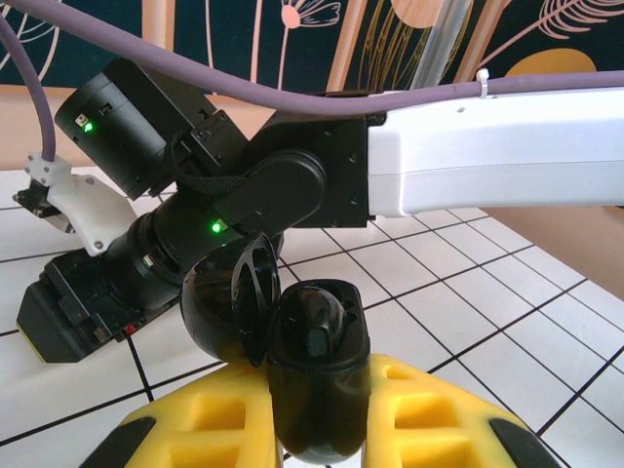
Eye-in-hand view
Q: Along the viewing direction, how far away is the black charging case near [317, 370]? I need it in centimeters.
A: 6.6 cm.
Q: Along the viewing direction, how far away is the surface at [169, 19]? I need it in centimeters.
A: 53.5 cm.
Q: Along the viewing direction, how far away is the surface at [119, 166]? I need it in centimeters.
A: 20.7 cm.
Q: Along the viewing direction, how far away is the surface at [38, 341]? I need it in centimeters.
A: 26.2 cm.
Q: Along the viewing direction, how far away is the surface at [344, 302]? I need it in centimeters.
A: 8.9 cm.
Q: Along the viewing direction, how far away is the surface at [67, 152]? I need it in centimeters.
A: 55.3 cm.
